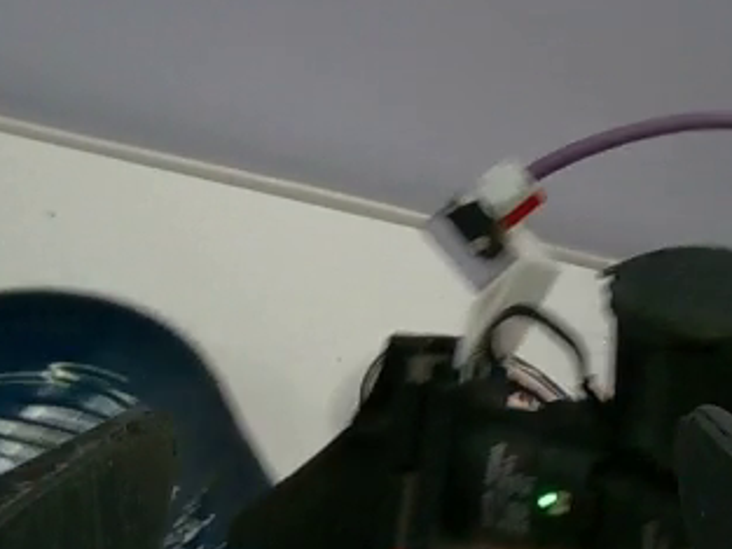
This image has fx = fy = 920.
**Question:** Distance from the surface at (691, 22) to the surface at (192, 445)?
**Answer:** 24.3 inches

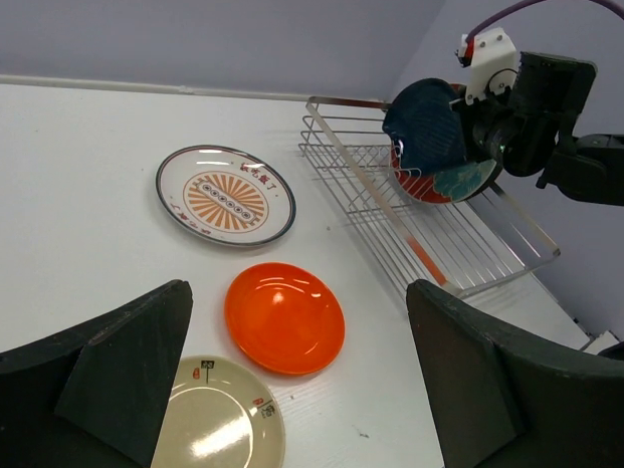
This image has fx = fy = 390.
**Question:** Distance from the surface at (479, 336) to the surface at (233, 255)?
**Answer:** 17.7 inches

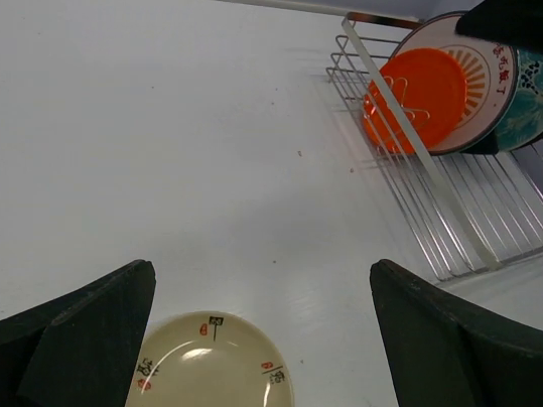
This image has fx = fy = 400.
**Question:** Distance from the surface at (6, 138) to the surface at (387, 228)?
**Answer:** 17.6 inches

